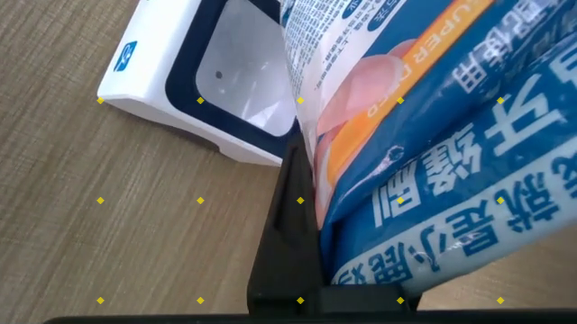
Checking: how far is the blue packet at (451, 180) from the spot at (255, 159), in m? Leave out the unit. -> 0.147
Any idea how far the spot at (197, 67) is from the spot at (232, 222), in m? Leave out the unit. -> 0.130
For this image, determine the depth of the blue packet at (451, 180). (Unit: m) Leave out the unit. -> 0.056
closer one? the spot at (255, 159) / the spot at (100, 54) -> spot at (100, 54)
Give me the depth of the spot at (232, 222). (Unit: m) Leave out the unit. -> 0.228
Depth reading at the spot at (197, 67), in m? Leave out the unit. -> 0.135
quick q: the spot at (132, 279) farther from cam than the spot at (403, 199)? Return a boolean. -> True
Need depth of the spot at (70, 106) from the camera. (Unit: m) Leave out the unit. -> 0.149
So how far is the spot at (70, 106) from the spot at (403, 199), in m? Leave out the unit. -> 0.165
